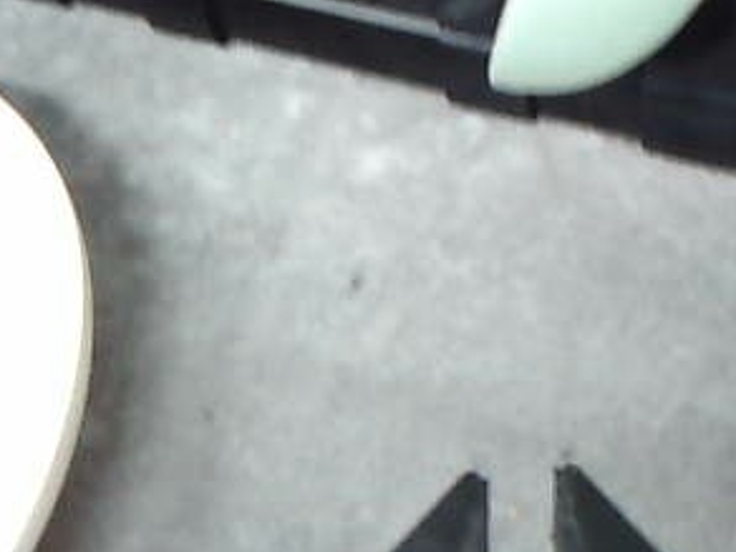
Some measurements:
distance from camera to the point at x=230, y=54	30.8 cm
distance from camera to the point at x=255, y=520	24.6 cm
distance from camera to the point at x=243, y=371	26.4 cm
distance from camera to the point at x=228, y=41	30.9 cm
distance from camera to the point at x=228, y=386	26.3 cm
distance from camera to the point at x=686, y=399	22.7 cm
